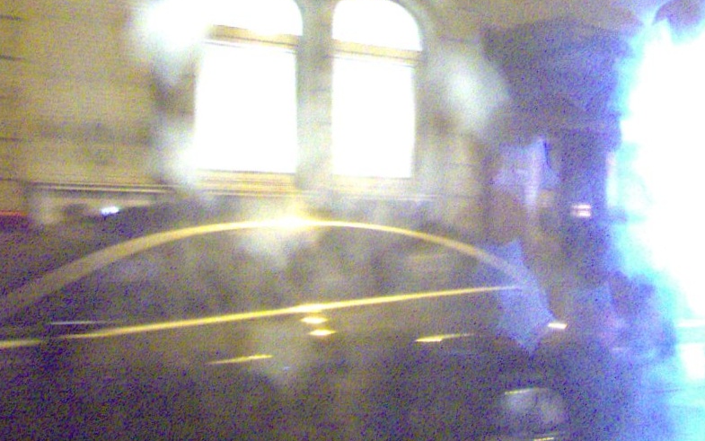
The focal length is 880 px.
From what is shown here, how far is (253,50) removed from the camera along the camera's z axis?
8494mm

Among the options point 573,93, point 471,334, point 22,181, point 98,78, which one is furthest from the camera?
point 573,93

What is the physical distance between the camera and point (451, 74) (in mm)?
9235

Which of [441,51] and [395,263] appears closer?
[395,263]

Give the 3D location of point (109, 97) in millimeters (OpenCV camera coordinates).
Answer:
(-2124, -1030, 7693)

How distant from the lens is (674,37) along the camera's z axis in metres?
10.9

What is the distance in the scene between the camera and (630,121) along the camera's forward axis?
10373 millimetres

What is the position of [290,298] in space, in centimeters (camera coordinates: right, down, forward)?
(-28, 33, 397)

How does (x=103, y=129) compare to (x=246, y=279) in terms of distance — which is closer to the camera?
(x=246, y=279)

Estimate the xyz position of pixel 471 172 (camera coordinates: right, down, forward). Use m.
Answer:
(1.25, -0.49, 9.35)

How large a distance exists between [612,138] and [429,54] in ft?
8.34

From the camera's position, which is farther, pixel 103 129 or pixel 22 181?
pixel 103 129

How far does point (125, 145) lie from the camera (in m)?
7.78

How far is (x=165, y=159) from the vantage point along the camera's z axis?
7789 mm

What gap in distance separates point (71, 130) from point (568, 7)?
570cm

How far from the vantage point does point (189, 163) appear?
308 inches

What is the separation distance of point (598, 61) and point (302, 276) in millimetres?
6649

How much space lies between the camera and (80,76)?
755 centimetres

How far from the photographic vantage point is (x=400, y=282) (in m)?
4.27

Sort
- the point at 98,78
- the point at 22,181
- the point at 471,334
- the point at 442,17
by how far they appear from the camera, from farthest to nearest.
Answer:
1. the point at 442,17
2. the point at 98,78
3. the point at 22,181
4. the point at 471,334

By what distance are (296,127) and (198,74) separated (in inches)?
44.4

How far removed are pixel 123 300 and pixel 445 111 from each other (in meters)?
6.09

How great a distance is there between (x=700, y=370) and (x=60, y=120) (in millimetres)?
6262
